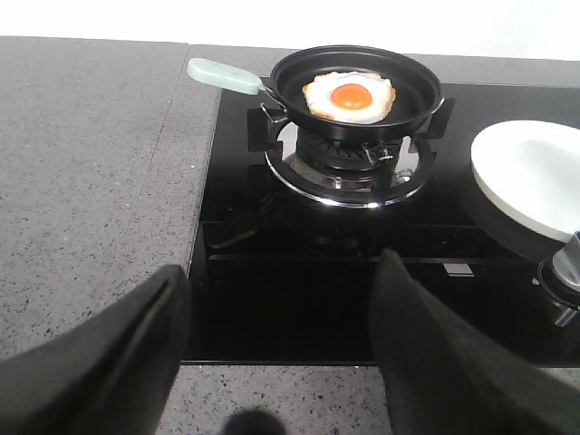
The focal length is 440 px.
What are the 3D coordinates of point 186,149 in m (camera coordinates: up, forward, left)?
(0.052, 0.487, 0.114)

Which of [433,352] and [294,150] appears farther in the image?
[294,150]

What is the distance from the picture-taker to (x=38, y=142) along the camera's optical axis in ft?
1.587

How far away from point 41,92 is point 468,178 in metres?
0.519

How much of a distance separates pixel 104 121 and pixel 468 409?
522 mm

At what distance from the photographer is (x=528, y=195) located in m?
0.443

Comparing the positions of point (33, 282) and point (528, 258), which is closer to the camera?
point (33, 282)

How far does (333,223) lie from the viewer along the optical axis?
410mm

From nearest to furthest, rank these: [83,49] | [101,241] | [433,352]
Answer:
[433,352], [101,241], [83,49]

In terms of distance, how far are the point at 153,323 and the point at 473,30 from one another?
0.726 meters

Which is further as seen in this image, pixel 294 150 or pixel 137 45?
pixel 137 45

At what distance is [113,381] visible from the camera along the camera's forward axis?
0.076 meters

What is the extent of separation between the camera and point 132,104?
1.805 ft

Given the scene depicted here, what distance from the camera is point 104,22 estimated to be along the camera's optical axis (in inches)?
26.21

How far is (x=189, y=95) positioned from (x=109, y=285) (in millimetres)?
298

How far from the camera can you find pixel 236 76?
1.266 ft

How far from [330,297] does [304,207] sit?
0.104 m

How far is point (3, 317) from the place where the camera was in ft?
1.074

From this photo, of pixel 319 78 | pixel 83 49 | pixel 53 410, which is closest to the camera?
pixel 53 410

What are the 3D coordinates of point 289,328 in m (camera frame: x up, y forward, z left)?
(-0.097, 0.328, 0.001)

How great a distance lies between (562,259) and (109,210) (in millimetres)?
391

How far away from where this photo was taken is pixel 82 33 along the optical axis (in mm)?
676

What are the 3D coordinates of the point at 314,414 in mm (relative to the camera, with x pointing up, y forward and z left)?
(-140, 288, -16)
